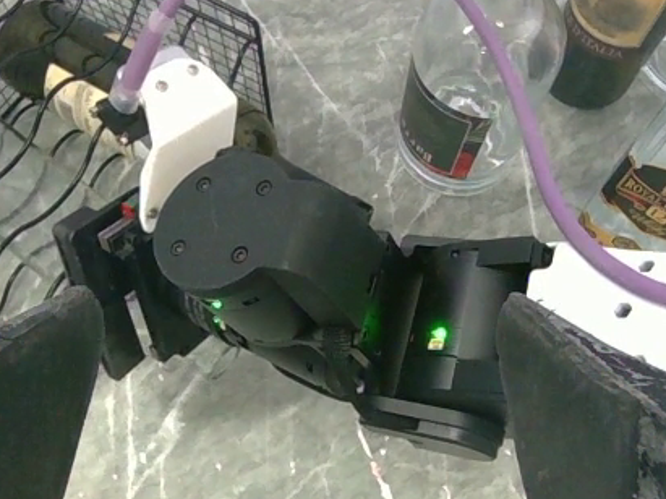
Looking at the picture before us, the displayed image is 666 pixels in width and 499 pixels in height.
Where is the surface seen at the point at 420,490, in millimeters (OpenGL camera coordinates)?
(56, -153, -452)

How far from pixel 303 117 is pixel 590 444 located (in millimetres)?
477

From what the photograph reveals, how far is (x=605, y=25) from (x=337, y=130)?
208 mm

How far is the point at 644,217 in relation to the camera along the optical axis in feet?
1.329

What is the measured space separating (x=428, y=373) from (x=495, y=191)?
0.955 ft

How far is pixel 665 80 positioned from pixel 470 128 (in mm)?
244

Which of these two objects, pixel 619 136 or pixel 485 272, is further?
pixel 619 136

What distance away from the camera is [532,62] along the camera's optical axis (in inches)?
16.27

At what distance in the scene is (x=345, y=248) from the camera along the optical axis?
0.827 feet

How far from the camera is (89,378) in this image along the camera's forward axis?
14.1cm

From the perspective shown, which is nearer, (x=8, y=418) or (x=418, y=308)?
(x=8, y=418)

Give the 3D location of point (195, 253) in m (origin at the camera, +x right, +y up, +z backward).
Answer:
(-0.049, -0.001, -0.250)

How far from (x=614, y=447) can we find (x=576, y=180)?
1.574ft

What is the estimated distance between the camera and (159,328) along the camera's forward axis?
36.1 centimetres

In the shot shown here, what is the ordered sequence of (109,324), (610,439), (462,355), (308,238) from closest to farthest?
(610,439) < (308,238) < (462,355) < (109,324)

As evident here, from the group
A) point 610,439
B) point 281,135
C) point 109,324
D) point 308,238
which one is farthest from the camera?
point 281,135

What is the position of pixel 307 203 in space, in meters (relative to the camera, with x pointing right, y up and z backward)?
(-0.009, 0.016, -0.242)

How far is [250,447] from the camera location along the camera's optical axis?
0.459 metres

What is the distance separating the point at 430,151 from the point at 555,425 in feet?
1.257

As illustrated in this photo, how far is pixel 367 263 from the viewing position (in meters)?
0.269

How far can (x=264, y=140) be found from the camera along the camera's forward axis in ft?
1.590

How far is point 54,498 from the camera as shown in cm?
12.3
